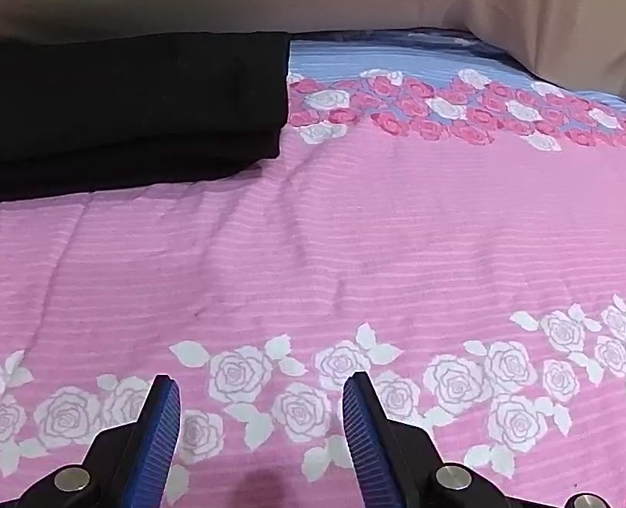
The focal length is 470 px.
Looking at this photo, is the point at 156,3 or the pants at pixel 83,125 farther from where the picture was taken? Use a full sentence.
From the camera's viewpoint, the farther of the point at 156,3 and the pants at pixel 83,125 is the point at 156,3.
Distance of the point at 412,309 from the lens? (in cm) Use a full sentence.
Along the camera's viewing axis, the point at 412,309 is 19.8 centimetres out.
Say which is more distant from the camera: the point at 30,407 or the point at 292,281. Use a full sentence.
Ranking the point at 30,407 and the point at 292,281 by depth, the farther comes out as the point at 292,281.
